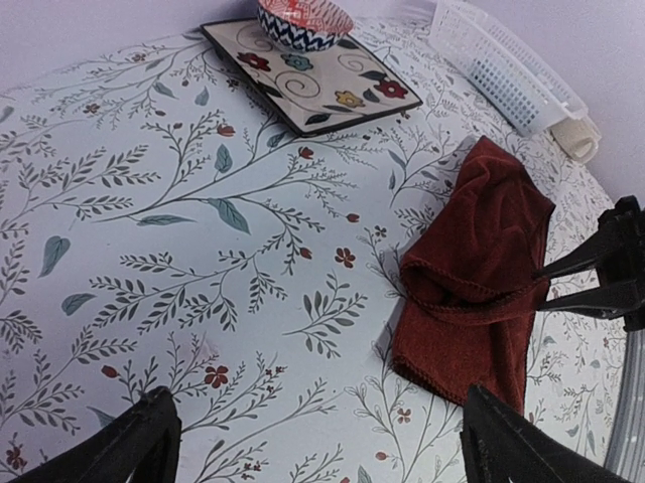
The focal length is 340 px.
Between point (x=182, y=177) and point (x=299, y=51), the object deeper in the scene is point (x=299, y=51).
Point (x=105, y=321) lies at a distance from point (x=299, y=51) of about 35.9 centimeters.
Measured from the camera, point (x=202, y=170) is 25.3 centimeters away.
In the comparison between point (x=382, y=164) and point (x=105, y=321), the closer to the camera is point (x=105, y=321).
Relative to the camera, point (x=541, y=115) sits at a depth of 46.7 centimeters.
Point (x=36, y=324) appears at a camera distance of 15.4 centimeters.
